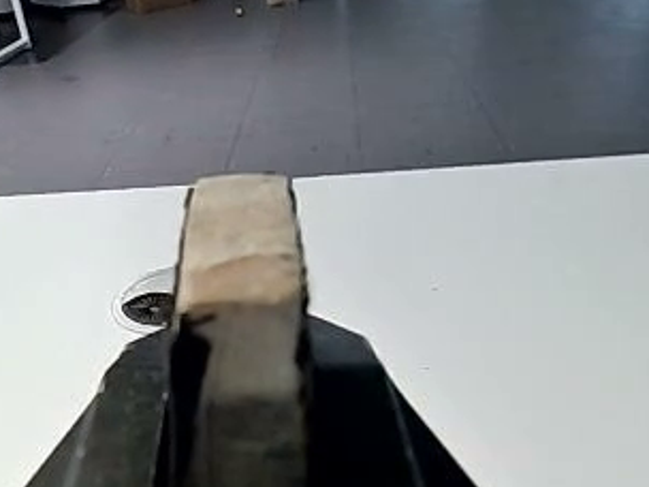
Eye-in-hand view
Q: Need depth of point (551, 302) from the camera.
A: 26.4 cm
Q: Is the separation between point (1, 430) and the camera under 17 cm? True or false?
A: false
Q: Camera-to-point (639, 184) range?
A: 33.5 cm
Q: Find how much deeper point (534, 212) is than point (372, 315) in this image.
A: 5.9 cm
